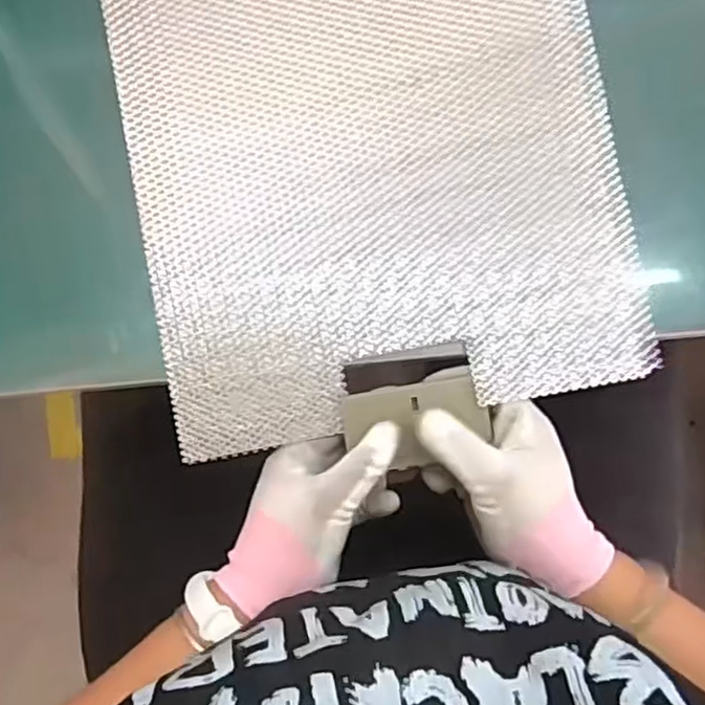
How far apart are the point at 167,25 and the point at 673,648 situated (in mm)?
454

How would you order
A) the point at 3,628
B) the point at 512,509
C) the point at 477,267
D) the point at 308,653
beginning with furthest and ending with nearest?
the point at 3,628, the point at 477,267, the point at 512,509, the point at 308,653

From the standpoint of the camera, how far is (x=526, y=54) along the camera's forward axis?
0.44 metres

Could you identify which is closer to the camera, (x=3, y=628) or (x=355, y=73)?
(x=355, y=73)

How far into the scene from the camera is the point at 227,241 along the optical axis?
423 mm

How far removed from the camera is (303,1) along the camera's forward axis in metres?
0.45

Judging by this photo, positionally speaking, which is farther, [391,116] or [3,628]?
[3,628]

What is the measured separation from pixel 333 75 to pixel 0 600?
881 millimetres

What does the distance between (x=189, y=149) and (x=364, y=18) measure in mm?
130

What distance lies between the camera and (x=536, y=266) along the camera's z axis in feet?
1.44

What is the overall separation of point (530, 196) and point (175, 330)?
0.22 metres

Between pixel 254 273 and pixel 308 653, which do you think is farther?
pixel 254 273

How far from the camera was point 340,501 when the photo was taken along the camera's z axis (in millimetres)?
389

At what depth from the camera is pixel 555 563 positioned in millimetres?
394

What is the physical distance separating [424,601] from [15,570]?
866 mm

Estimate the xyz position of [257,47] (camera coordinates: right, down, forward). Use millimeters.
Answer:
(-59, -180, 444)

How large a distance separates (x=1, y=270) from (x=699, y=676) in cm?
66.6

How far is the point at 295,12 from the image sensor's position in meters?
0.45

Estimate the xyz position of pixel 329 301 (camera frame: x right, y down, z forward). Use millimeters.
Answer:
(-15, -29, 426)

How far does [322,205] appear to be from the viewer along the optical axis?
0.43m

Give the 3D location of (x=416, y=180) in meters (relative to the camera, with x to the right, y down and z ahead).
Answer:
(0.035, -0.098, 0.435)

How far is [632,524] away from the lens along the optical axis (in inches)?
22.82

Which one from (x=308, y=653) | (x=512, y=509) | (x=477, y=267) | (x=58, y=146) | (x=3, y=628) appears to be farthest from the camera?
(x=3, y=628)
